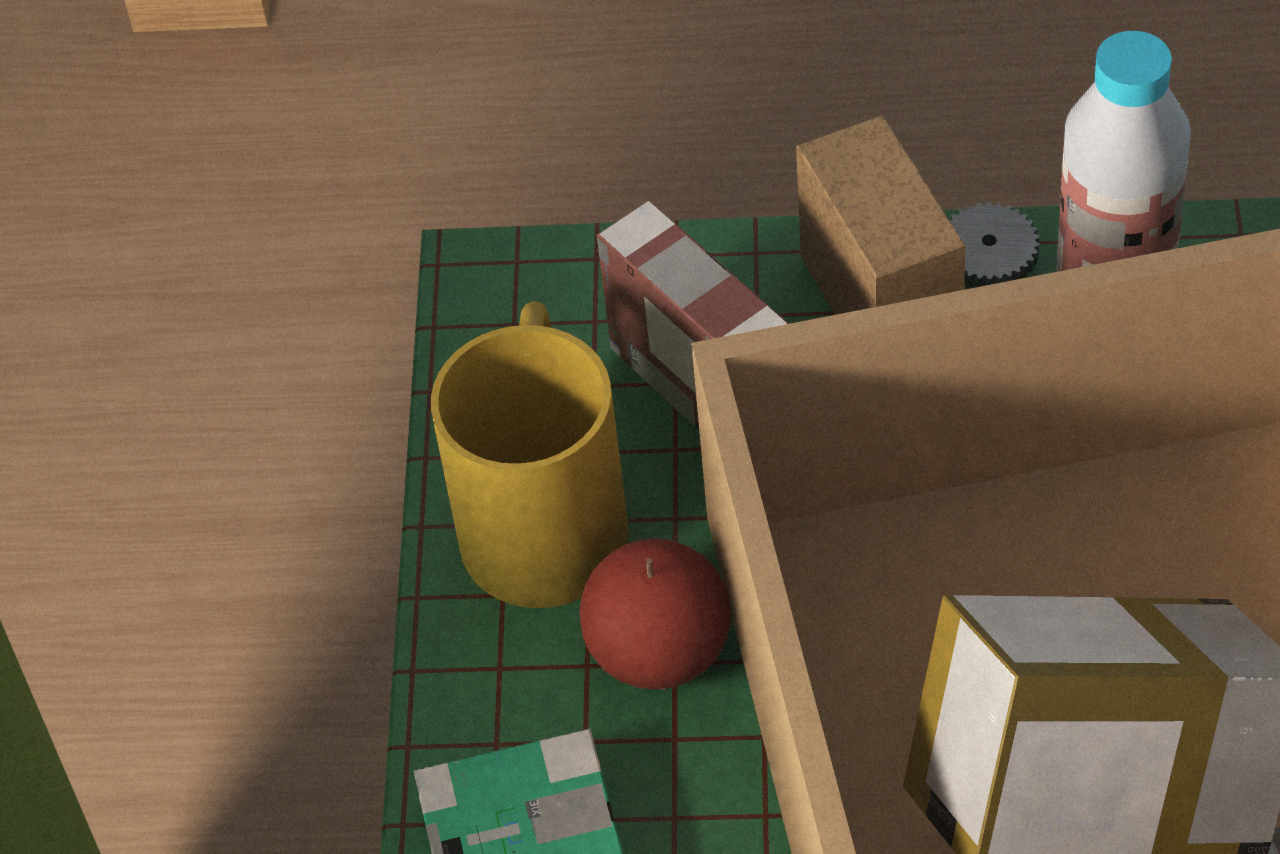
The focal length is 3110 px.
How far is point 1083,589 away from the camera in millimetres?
1271

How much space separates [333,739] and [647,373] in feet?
2.761

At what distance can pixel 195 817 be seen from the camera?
2.097m

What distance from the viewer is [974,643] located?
3.582 ft

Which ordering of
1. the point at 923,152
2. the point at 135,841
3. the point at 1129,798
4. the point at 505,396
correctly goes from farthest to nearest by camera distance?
the point at 923,152, the point at 135,841, the point at 505,396, the point at 1129,798

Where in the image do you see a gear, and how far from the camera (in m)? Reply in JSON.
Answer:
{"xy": [996, 243], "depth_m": 1.376}

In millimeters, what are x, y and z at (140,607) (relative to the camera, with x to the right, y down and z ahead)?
(-354, 128, 2202)

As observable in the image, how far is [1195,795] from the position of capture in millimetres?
1105

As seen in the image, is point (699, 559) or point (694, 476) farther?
point (694, 476)

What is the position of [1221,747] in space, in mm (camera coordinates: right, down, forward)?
(206, 113, 1101)

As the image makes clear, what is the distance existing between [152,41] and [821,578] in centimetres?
138.8

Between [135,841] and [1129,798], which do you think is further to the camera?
[135,841]

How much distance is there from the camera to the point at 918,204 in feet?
4.279

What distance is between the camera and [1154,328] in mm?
1245

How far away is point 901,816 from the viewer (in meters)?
1.215

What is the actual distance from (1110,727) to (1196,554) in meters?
0.213

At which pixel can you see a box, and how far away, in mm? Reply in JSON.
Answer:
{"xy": [872, 222], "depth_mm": 1300}

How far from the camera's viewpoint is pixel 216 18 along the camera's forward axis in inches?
99.27

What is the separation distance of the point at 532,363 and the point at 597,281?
13.1 cm
